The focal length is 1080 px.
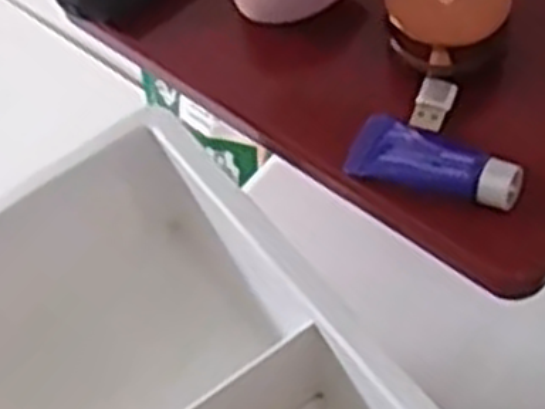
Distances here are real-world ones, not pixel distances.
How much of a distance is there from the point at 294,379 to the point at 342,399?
0.071 feet

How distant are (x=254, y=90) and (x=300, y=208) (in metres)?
0.218

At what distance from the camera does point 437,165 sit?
41.1cm

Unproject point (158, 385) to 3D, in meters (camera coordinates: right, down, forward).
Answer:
(-0.046, 0.073, 0.445)

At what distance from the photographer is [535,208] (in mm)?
407

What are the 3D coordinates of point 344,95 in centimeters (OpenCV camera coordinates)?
(3.3, -5.0, 49.4)

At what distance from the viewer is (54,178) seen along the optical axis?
0.431 meters

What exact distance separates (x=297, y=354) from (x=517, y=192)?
117 mm

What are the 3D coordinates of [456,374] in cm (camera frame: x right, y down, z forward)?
(11.0, 10.2, 64.2)

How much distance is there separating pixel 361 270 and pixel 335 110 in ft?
0.691

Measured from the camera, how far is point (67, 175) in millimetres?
433

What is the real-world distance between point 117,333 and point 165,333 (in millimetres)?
23

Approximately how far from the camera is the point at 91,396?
45.1 cm

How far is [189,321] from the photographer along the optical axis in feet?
1.519

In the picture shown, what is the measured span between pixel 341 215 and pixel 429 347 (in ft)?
0.343

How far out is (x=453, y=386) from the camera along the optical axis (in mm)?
640

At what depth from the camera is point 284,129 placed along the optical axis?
0.499m

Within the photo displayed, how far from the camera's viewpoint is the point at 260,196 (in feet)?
2.345
